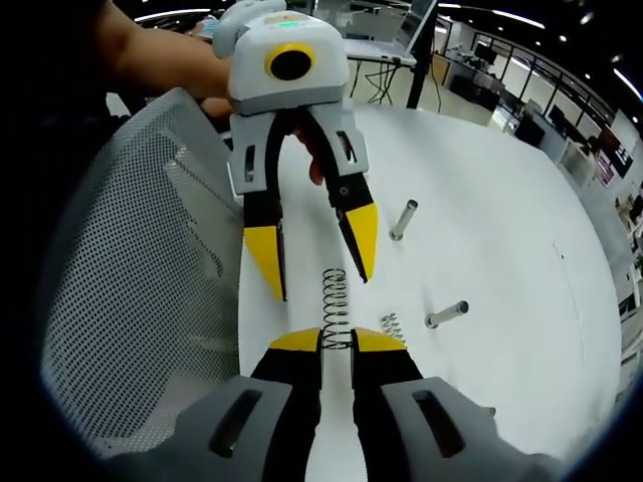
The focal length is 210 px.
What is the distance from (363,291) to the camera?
207 mm

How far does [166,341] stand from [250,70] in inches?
8.78

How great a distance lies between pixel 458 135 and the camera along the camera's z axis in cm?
43.3

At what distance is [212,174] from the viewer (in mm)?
246

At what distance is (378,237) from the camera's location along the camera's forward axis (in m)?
0.245

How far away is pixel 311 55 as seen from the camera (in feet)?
0.267

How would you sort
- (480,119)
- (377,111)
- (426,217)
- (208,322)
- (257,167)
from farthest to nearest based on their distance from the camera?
(480,119) → (377,111) → (426,217) → (208,322) → (257,167)

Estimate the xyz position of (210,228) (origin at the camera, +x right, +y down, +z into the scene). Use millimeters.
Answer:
(-155, -11, 245)

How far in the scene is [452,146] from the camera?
15.45 inches

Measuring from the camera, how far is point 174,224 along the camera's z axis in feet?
0.594

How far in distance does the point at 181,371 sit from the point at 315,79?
25.7 centimetres

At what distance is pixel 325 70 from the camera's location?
97mm

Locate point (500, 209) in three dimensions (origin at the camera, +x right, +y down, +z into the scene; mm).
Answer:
(313, -50, 294)

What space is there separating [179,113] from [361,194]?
22.3 centimetres

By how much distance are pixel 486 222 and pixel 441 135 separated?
0.263 meters

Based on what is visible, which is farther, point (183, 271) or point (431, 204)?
point (431, 204)

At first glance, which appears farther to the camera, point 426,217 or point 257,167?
point 426,217
